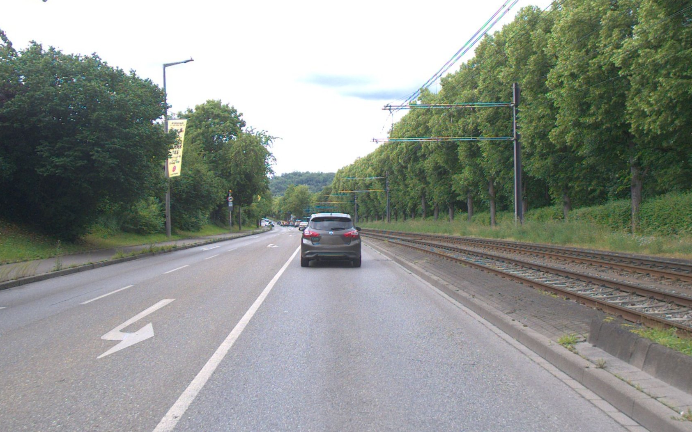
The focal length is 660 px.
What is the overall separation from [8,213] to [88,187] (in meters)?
4.53

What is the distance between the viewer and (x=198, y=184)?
48.6 metres

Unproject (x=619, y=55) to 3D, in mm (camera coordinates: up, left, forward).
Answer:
(5536, -9852, 23773)

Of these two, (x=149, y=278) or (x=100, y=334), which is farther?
(x=149, y=278)

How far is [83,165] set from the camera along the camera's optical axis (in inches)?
1020

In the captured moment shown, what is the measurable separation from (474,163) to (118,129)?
110 feet

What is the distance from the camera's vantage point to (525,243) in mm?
29995

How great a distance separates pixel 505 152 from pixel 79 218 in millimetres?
27347

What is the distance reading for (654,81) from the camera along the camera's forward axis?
23579mm

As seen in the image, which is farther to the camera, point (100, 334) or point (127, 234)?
point (127, 234)

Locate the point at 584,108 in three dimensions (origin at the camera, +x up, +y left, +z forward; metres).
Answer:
(4.57, -10.62, 29.40)

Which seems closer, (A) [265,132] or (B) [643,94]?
(B) [643,94]

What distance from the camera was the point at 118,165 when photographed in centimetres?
2760

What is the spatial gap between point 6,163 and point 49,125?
2382 millimetres

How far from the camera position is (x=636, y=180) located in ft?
96.9

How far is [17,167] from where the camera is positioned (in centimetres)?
2647

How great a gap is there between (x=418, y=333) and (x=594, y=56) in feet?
78.4

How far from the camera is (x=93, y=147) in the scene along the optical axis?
25920 millimetres

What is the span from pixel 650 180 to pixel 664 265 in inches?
586

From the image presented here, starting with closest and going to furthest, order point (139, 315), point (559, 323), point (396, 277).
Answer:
point (559, 323) < point (139, 315) < point (396, 277)

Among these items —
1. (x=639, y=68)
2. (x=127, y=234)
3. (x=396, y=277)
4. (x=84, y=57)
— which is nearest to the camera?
(x=396, y=277)

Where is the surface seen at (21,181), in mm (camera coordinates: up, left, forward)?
(1455, 14380, 29451)

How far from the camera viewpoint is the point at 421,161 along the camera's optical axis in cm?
7276
